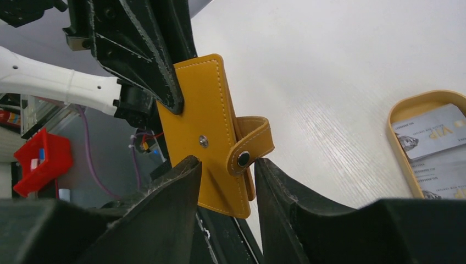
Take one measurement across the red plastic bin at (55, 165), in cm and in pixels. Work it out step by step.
True size ≈ 17.2 cm
Edge pixels: (22, 176), (67, 138)
Size in the image = √((67 - 22)² + (176 - 138)²) = 59 px
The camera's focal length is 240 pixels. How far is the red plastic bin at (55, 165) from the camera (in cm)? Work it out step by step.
Depth = focal length × true size / size in the image = 240 × 17.2 / 59 = 70.0 cm
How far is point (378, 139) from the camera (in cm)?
38.4
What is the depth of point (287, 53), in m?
0.508
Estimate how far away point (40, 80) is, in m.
0.396
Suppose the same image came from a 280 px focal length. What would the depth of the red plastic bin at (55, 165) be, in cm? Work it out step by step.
Depth = focal length × true size / size in the image = 280 × 17.2 / 59 = 81.6 cm
